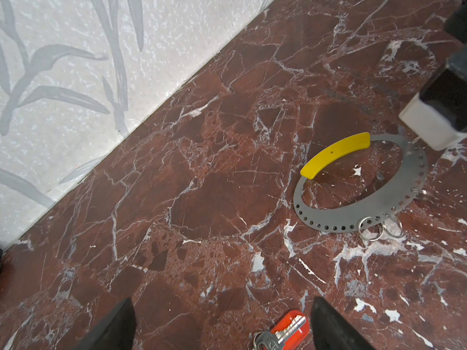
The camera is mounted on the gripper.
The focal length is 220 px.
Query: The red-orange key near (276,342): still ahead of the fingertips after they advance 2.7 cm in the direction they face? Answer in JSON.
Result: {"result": true}
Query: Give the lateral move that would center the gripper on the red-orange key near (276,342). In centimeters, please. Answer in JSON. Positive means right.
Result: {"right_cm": 5.1}
